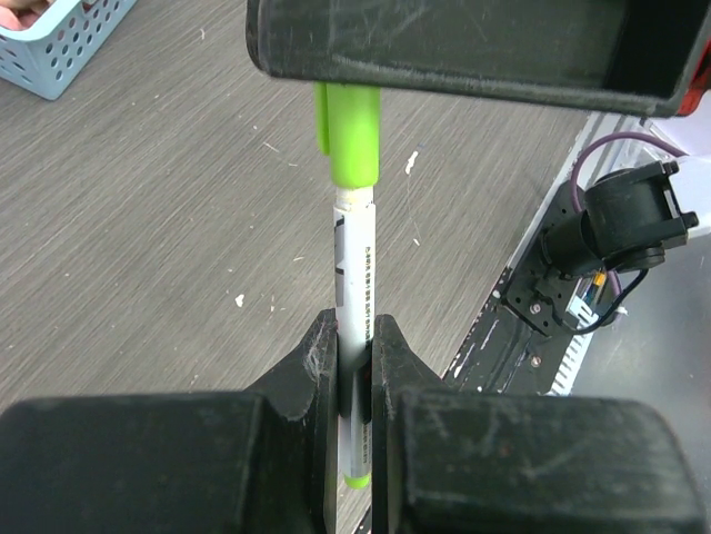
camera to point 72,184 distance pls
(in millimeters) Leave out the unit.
350
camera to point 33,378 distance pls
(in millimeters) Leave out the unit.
305
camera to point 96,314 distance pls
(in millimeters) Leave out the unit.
330
